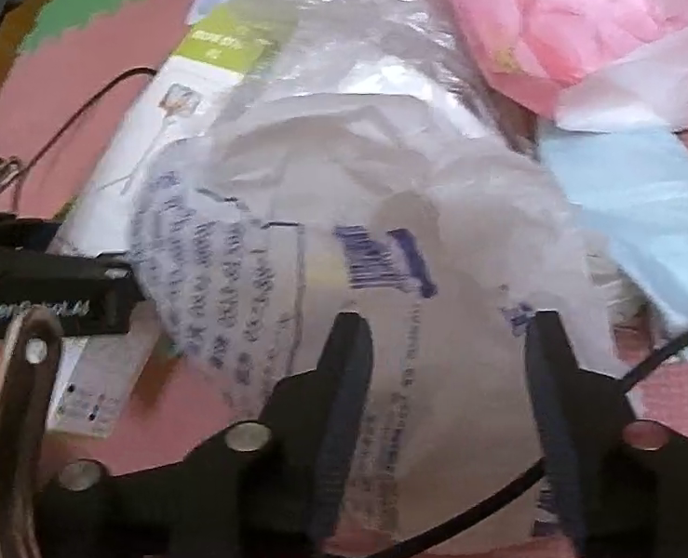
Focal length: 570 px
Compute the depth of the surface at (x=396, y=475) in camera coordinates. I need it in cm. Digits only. 16.1
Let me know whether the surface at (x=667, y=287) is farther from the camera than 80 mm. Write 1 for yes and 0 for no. 1
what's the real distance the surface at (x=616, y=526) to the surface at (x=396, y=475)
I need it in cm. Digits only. 9.8
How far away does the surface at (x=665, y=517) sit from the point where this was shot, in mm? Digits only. 62
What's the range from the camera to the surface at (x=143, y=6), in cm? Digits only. 47.9
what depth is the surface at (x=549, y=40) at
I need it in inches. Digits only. 6.2
